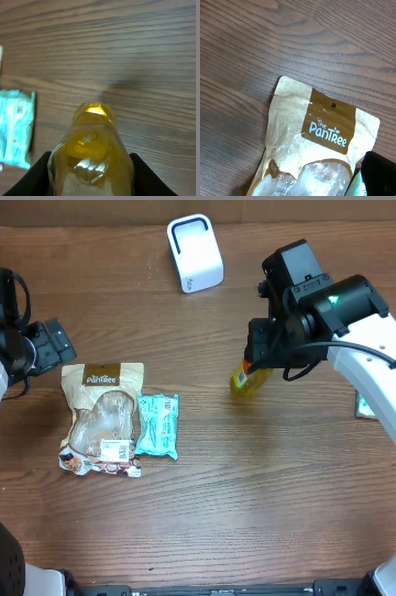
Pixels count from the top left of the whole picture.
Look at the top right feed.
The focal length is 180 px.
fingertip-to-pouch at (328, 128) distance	141 mm.
